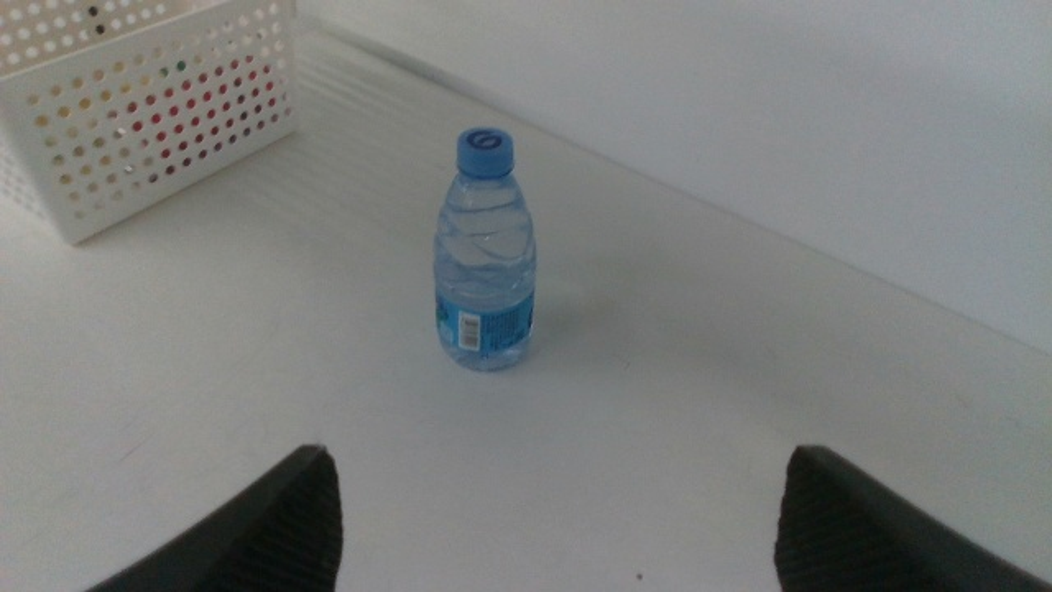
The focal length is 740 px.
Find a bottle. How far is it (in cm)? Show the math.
Position in the image: (484, 237)
Edge pixels: (434, 249), (535, 249)
Size in the image = 535 − 434 = 101 px
Actual size ≈ 6.0 cm
Distance = focal length × actual size / size in the image = 740 × 6.0 / 101 = 44.0 cm
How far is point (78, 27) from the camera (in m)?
0.614
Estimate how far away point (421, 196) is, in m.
0.645
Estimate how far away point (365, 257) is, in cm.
57.9
